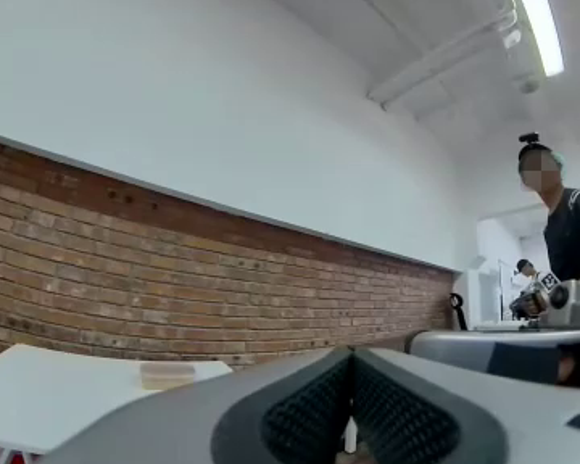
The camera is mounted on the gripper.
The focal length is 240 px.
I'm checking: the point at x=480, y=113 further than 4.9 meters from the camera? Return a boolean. False
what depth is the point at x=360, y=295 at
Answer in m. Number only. 1.69
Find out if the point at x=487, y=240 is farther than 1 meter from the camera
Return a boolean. True
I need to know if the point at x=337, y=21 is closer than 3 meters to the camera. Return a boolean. True
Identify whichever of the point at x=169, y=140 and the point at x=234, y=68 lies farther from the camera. point at x=234, y=68
